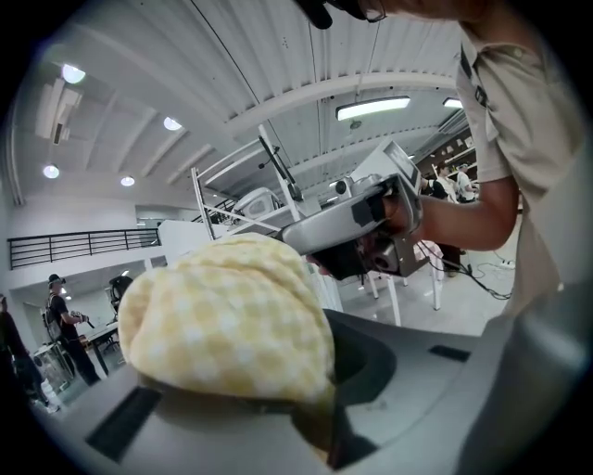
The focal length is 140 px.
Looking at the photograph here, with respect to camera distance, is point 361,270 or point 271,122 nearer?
point 361,270

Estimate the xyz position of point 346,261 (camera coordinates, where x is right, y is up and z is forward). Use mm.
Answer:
(53, -26, 146)

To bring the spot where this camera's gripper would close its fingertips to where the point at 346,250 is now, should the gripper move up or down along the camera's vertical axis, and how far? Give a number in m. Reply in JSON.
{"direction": "up", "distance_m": 0.040}

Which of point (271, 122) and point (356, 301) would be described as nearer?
point (271, 122)

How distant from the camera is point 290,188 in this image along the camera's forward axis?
735mm

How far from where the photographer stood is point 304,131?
206.6 cm

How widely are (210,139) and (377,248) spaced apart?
1.915 meters

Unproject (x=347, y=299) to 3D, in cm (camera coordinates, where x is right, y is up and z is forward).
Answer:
(84.6, -105.0, 219.5)

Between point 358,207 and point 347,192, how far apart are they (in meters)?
0.069

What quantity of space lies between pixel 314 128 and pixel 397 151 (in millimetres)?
2647

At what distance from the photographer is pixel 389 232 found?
13.2cm

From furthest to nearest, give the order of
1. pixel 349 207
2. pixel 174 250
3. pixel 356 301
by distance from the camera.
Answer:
1. pixel 174 250
2. pixel 356 301
3. pixel 349 207

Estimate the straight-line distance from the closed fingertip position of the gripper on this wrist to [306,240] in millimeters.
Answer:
52

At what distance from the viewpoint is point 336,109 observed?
138.5cm

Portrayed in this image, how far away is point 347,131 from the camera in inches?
93.73

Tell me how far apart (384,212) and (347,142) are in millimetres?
3680

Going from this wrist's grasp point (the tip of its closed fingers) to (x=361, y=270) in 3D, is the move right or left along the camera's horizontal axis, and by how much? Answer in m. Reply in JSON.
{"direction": "right", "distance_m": 0.065}

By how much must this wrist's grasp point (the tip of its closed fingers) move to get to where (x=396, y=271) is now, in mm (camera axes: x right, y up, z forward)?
(99, 16, 23)

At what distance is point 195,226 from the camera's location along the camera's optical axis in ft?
14.524

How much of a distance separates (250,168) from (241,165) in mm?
91

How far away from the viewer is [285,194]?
0.749 meters

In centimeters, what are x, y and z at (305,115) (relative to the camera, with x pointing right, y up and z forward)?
(10.6, 182.6, 169.8)

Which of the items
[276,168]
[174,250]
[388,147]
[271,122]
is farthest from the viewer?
[174,250]

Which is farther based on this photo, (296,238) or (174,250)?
(174,250)

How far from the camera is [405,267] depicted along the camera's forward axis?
0.415 feet

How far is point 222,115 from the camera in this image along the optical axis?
4.010 ft

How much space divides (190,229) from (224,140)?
444.3 centimetres
